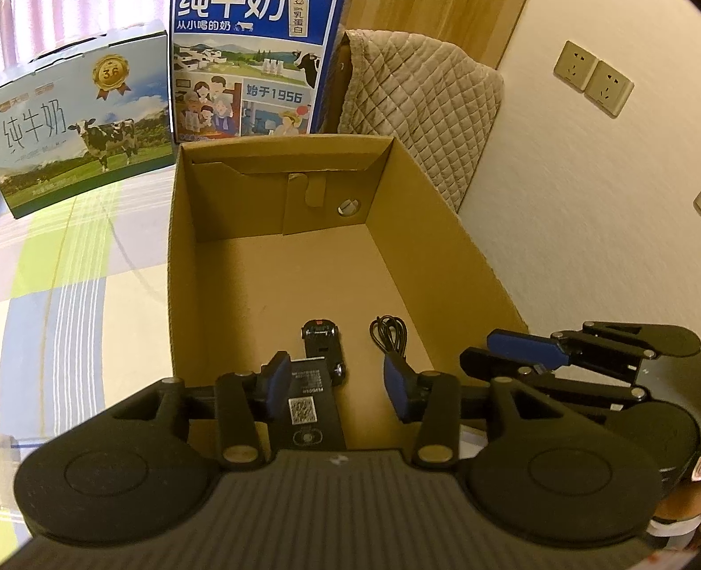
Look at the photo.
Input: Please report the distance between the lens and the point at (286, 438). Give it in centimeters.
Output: The point at (286, 438) sits about 17.8 centimeters away.
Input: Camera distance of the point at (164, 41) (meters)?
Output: Estimated at 0.257 meters.
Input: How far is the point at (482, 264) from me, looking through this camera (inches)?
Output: Estimated at 9.3 inches.
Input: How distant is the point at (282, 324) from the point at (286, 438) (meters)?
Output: Estimated: 0.144 meters.
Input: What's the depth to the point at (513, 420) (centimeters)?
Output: Its depth is about 7.0 centimeters.
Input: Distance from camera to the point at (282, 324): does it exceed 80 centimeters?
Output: No.
